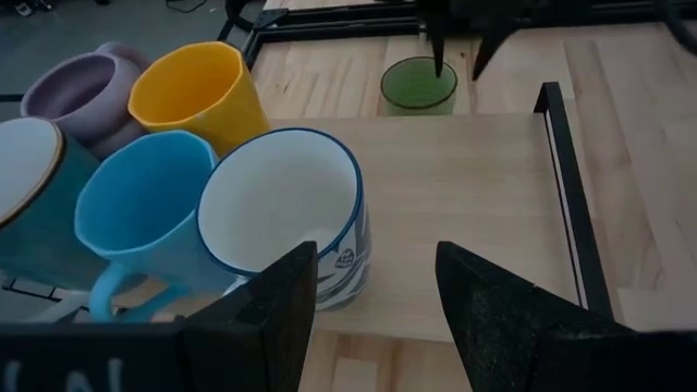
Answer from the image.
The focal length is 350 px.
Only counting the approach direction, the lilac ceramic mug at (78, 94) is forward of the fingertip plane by 19.0 cm.
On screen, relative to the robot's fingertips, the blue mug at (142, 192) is higher.
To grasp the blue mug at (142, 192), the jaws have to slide left.
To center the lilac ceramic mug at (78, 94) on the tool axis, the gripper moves 22.6 cm to the left and 4.0 cm up.
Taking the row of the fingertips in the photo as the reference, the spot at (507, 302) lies below it.
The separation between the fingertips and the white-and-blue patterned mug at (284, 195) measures 10.0 cm.
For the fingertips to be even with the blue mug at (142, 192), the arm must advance 12.4 cm.
